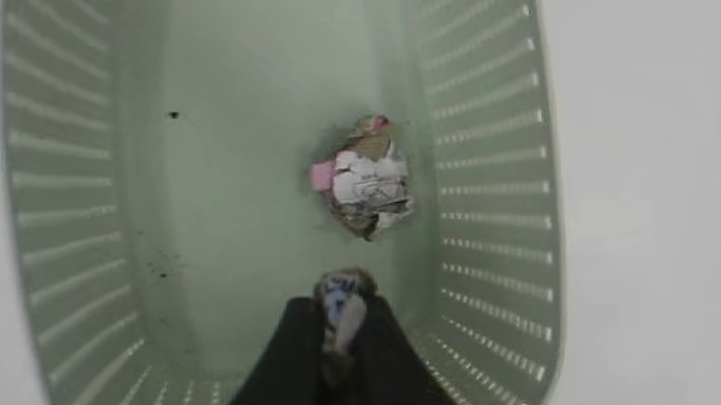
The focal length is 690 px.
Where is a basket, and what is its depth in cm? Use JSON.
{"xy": [56, 143], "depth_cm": 22.5}
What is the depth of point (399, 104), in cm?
29.5
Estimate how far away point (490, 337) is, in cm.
24.2
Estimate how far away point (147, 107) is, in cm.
28.2
